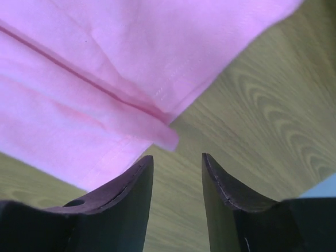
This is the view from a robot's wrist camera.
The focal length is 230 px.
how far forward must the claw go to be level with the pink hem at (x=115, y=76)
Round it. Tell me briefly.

6 centimeters from the fingertips.

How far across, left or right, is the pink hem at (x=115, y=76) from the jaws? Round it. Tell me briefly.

Close to 5 centimeters to the left.

